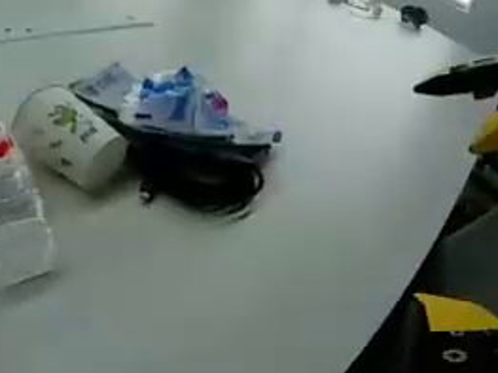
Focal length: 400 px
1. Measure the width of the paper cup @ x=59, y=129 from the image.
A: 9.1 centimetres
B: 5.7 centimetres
B
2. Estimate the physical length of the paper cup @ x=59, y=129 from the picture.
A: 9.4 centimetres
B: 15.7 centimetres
A
